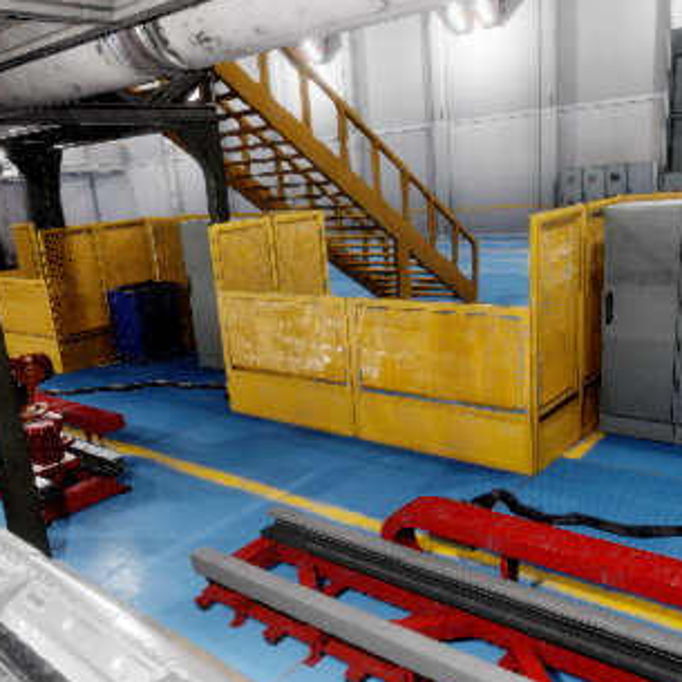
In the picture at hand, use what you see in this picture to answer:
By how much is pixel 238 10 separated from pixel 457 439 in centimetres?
474

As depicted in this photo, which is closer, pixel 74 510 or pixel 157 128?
pixel 74 510

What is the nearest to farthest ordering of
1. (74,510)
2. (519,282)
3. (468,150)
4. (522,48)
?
(74,510)
(519,282)
(522,48)
(468,150)

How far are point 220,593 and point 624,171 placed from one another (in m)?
21.1

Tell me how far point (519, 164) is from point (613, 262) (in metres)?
19.4

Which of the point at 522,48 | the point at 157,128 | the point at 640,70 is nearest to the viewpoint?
the point at 157,128

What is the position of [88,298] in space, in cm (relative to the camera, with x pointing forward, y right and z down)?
(1164, -411, -66)

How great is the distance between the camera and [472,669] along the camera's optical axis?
3.34m

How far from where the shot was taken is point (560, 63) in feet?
77.0

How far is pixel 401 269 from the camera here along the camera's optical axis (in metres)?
12.1

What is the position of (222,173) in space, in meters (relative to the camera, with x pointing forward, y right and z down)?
(8.73, -1.43, -1.99)

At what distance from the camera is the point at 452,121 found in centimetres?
2631

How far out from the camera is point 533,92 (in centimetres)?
2422

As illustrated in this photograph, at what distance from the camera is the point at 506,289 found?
15525mm

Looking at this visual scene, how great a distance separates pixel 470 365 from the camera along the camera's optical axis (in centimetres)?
650

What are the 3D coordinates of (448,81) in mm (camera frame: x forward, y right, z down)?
(26083, 3787, -9098)

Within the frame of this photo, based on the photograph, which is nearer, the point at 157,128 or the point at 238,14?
the point at 238,14

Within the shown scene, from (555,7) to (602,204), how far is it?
19023mm

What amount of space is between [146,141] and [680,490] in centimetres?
3626

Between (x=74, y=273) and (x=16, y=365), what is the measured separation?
4.86 m

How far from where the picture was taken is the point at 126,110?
772 cm

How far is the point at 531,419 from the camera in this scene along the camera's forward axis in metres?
6.19

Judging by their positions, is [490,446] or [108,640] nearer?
[108,640]
